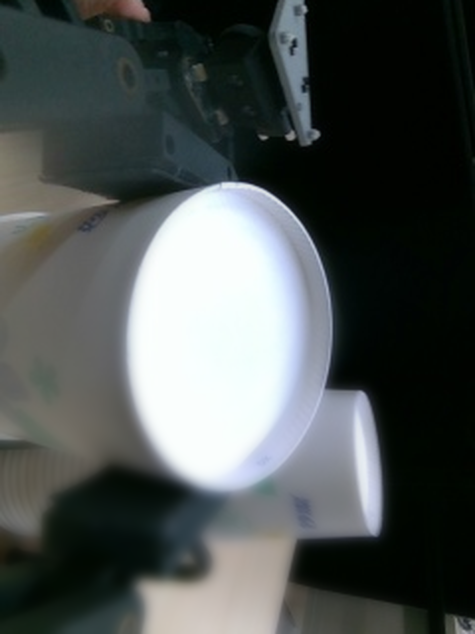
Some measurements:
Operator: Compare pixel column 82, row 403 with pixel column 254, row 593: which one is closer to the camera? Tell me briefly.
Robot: The closer one is pixel column 82, row 403.
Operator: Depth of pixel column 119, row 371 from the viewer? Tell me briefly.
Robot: 6.3 cm from the camera.
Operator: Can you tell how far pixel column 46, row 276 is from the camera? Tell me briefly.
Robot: It's 7.2 cm away.
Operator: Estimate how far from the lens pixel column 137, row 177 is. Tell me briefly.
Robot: 7.2 cm, roughly.
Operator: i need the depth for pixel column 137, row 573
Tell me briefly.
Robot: Maybe 7.4 cm.
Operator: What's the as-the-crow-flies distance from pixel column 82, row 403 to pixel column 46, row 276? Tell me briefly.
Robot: Just about 2.2 cm.
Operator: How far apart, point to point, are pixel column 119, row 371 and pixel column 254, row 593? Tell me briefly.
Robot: Roughly 48.0 cm.
